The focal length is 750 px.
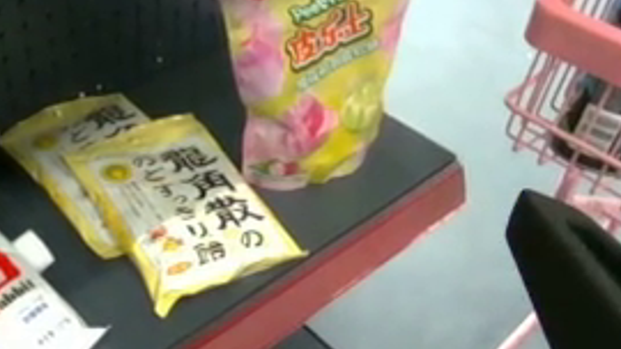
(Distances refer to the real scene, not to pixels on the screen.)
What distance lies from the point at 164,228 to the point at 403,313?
708 mm

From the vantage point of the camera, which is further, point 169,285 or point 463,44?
point 463,44

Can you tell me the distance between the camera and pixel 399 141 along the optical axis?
2.382ft

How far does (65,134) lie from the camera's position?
25.70 inches

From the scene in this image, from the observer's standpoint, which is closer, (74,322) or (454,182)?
(74,322)

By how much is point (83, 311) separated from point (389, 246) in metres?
0.269

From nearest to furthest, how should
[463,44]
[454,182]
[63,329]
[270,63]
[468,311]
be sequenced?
[63,329]
[270,63]
[454,182]
[468,311]
[463,44]

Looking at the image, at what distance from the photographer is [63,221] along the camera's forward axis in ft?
1.946

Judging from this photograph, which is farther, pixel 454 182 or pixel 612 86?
pixel 454 182

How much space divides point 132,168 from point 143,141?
4.4 centimetres

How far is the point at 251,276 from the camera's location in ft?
1.892

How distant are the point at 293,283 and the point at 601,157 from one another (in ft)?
0.753

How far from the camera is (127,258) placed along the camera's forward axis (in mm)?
571

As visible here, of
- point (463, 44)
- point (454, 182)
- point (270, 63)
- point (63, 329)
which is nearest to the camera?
point (63, 329)

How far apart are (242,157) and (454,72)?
125.3cm

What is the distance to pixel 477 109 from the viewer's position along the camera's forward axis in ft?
5.733

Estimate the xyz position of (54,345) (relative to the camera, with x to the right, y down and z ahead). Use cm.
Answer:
(-17.5, 11.8, 48.3)

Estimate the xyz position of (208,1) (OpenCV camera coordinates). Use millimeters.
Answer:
(-108, -177, 785)

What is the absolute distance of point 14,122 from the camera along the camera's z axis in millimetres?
671

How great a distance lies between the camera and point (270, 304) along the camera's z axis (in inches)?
22.65

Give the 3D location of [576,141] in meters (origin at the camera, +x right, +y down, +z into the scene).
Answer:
(0.176, -0.020, 0.555)

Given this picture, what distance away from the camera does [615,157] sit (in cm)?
55.6

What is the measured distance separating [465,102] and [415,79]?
127mm
